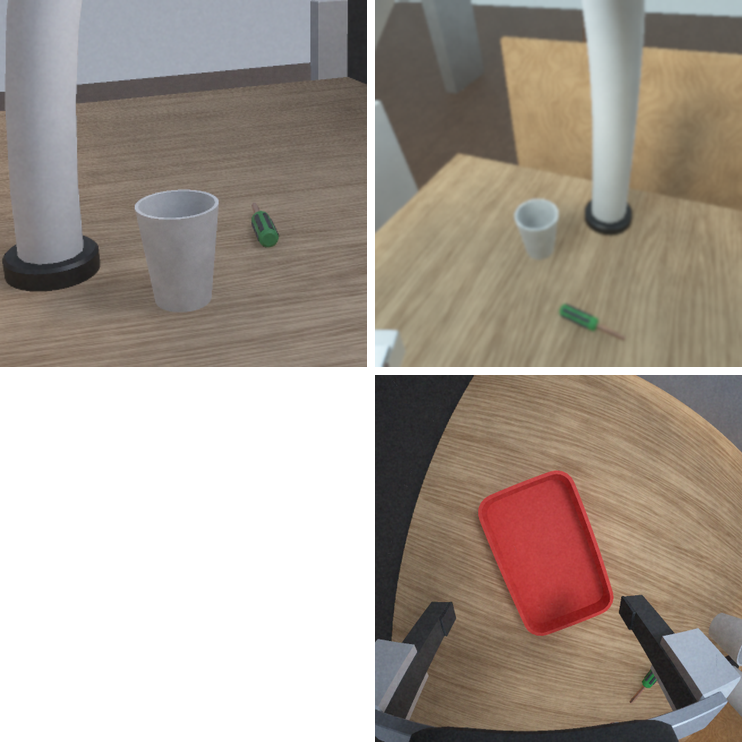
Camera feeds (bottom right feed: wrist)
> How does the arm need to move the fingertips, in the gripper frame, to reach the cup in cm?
right: 28.9 cm; down: 10.5 cm; forward: 4.1 cm
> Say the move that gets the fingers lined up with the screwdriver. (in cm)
right: 17.1 cm; down: 20.1 cm
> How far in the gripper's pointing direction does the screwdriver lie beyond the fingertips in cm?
7.4 cm
